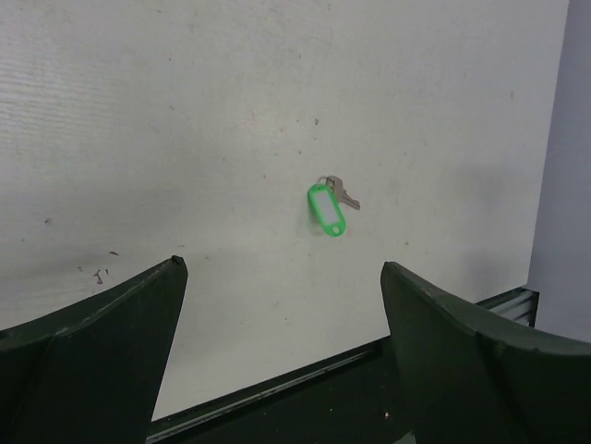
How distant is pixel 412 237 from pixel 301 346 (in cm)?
18.5

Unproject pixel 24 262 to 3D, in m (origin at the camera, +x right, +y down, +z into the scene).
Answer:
(-0.144, 0.019, 0.192)

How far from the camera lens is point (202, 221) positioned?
25.3 centimetres

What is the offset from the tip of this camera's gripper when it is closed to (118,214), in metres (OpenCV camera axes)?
(-0.101, -0.024, 0.069)

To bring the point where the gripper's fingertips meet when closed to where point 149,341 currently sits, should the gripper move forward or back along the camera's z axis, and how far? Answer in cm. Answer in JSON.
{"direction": "back", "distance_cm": 3.5}

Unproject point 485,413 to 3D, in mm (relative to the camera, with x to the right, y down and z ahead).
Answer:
(36, 36, 68)

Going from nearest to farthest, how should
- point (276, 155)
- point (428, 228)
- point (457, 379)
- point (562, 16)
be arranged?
point (457, 379), point (276, 155), point (428, 228), point (562, 16)

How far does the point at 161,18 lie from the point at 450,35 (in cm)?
33.8

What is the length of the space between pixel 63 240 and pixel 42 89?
0.263ft

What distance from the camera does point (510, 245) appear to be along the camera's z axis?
61.1 cm

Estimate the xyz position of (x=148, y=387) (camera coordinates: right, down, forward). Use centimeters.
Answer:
(-4.6, 5.1, 11.5)

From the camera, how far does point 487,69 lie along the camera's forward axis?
47.8cm

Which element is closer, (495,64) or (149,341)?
(149,341)

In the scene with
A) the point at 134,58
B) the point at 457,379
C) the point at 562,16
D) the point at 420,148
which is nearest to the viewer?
the point at 457,379

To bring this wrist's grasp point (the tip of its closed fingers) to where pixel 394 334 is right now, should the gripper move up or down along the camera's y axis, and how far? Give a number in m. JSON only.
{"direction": "down", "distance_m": 0.022}

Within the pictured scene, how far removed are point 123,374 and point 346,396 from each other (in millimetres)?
334

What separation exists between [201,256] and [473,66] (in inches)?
16.43

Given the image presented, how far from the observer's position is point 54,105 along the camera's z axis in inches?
7.47

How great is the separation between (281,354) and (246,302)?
67 mm

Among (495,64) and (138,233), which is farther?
(495,64)

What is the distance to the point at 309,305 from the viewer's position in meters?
0.331

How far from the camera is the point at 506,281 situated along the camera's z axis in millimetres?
626

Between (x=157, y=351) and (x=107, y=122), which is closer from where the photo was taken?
(x=157, y=351)

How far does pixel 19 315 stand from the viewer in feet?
0.637

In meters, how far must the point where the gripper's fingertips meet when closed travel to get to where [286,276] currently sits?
0.161

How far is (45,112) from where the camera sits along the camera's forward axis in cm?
18.8

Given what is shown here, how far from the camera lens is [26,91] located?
0.182 metres
